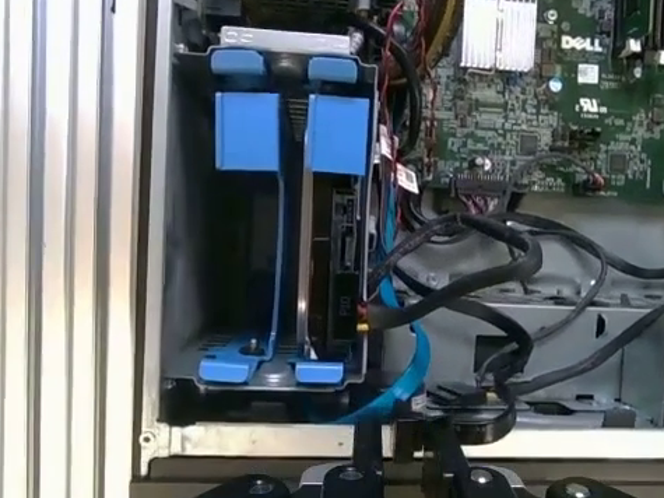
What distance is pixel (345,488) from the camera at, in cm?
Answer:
11.1 centimetres
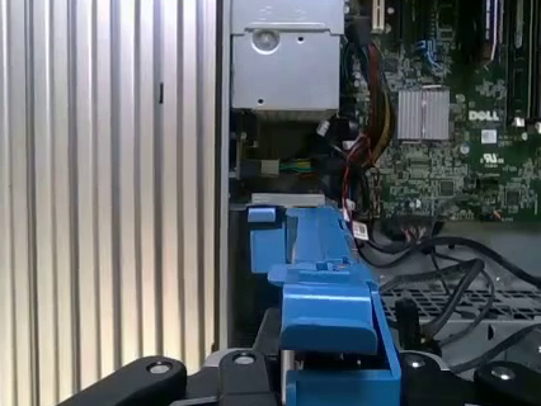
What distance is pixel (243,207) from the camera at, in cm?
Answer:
30.9 centimetres
